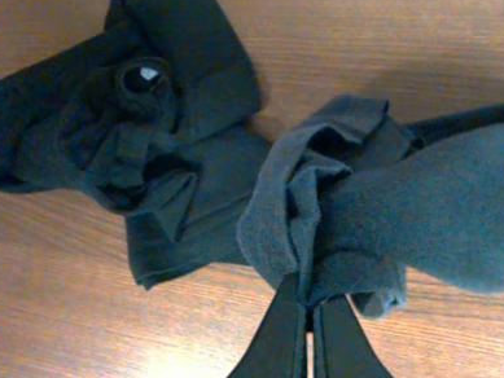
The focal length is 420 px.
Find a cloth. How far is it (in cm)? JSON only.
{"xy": [113, 124], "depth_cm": 33.3}
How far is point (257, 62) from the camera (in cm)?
39.0
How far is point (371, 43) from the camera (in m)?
0.367
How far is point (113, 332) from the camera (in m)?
0.359
